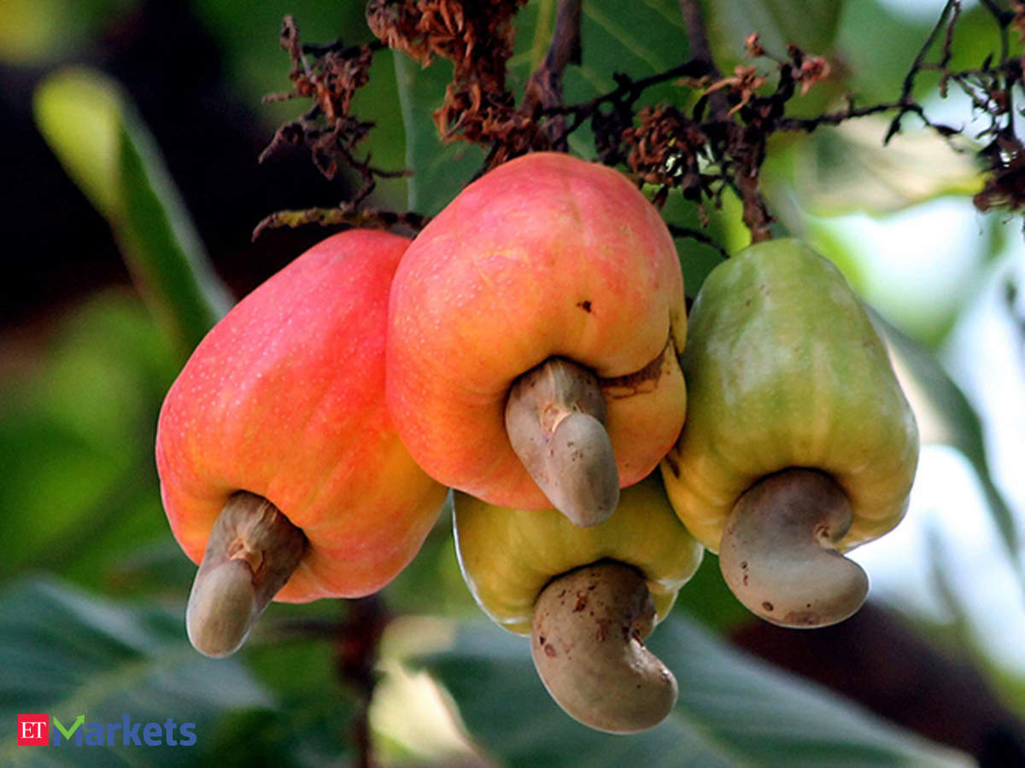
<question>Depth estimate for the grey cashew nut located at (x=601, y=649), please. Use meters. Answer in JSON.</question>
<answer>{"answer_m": 0.389}</answer>
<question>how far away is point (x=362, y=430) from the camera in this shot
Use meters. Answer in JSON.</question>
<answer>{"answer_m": 0.392}</answer>
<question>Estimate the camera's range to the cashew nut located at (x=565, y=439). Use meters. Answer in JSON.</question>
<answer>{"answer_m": 0.351}</answer>
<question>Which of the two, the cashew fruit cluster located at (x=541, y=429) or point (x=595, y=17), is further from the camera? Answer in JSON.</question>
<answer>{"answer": "point (x=595, y=17)"}</answer>
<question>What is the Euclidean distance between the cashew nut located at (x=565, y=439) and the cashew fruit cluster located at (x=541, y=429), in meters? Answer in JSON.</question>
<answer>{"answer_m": 0.009}</answer>
